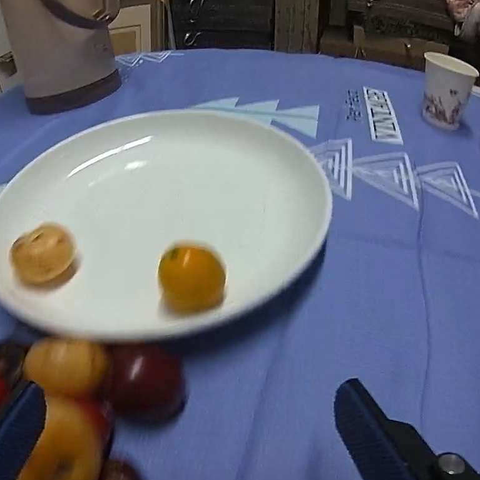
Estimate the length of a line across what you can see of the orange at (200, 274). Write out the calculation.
Physical size ≈ 3.7 cm
Endpoints: (159, 283), (225, 270)
Size in the image = sqrt((225 - 159)^2 + (283 - 270)^2) = 67 px
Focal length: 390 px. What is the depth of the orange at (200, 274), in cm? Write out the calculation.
Depth = focal length * physical size / size in the image = 390 * 3.7 / 67 = 21.5 cm
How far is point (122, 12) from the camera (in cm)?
117.3
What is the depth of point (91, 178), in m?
0.337
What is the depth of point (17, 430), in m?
0.091
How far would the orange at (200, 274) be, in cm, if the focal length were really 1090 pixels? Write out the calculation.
Depth = focal length * physical size / size in the image = 1090 * 3.7 / 67 = 60.2 cm
